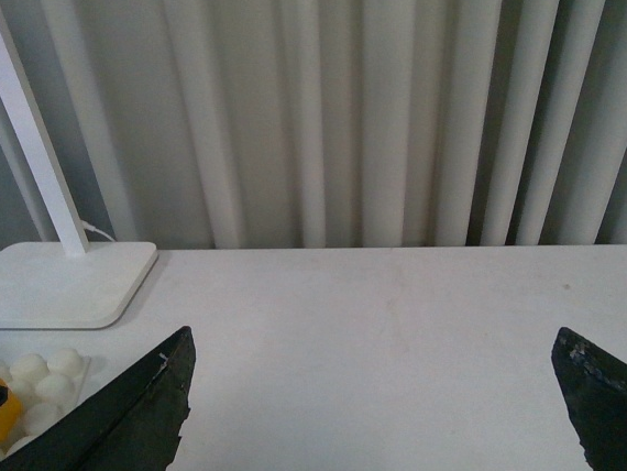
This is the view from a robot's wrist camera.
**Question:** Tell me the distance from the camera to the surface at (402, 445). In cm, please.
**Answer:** 33.7cm

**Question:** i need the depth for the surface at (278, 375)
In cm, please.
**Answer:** 40.6cm

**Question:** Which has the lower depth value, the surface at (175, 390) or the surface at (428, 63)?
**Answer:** the surface at (175, 390)

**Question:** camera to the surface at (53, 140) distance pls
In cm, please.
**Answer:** 60.0cm

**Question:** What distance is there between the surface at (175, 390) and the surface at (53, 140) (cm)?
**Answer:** 62.5cm

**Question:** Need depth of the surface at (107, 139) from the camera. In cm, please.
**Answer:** 57.7cm

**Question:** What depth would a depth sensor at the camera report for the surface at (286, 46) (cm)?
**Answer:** 51.7cm

